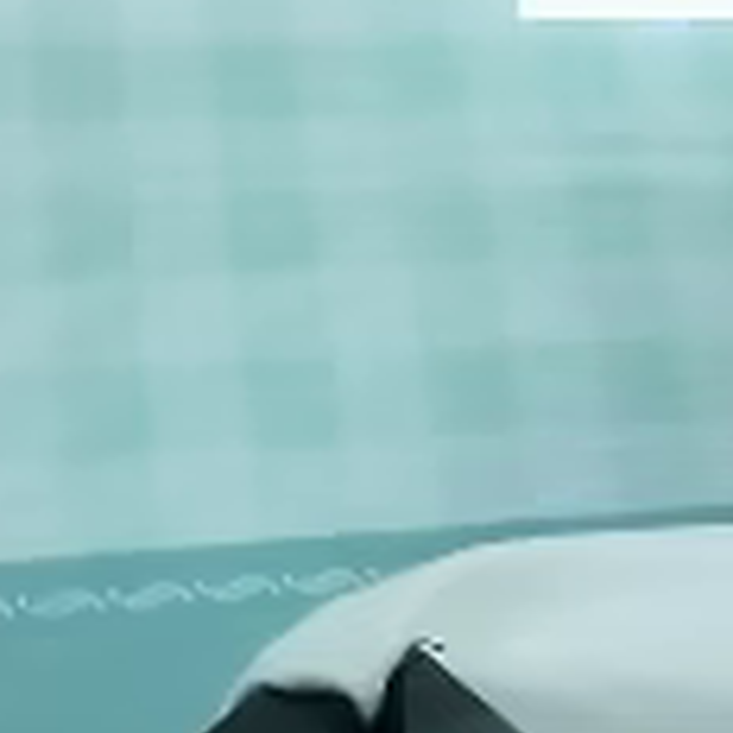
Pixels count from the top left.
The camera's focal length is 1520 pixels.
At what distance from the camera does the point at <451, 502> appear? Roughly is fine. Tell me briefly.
0.61 m, roughly.

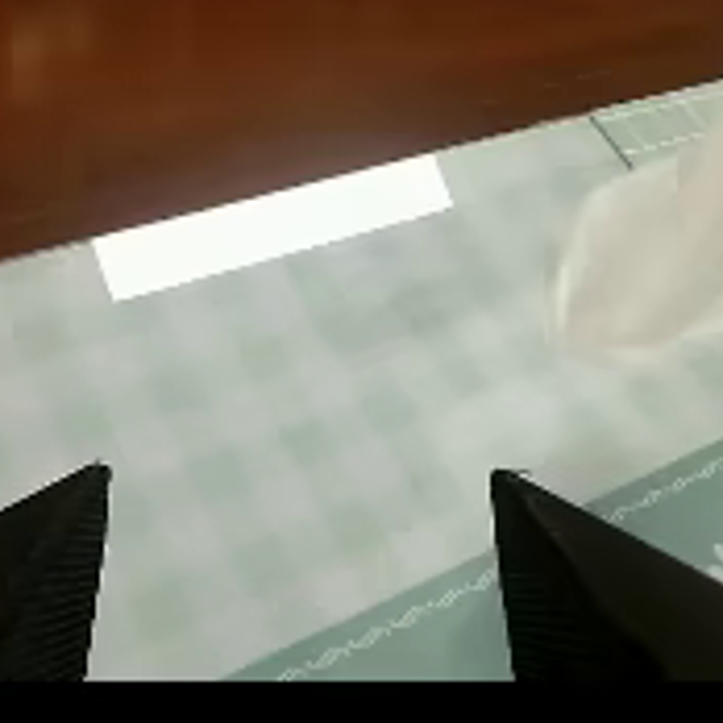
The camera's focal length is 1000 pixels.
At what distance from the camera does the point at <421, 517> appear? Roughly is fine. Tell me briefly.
0.76 m, roughly.

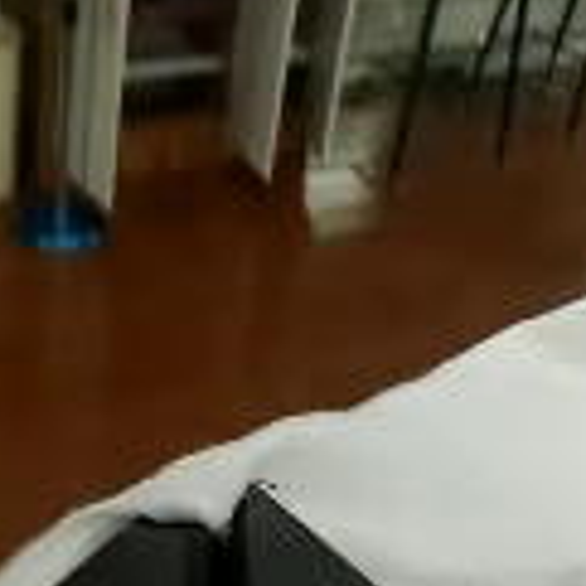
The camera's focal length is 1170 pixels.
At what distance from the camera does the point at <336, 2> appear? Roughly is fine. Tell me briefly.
2.99 m, roughly.

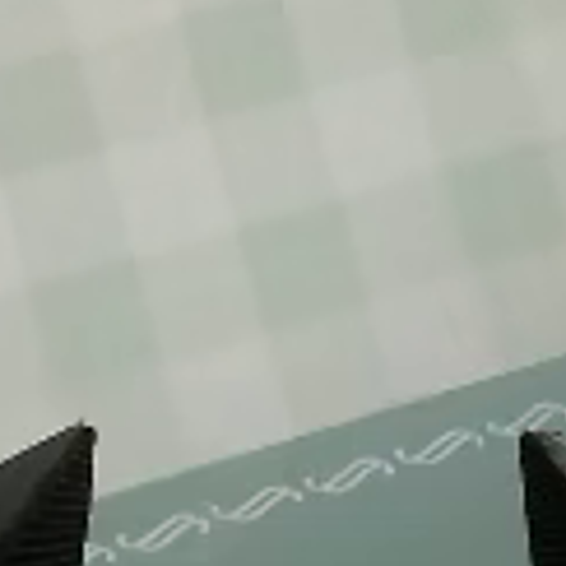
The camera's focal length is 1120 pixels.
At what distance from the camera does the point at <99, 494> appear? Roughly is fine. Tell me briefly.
0.39 m, roughly.

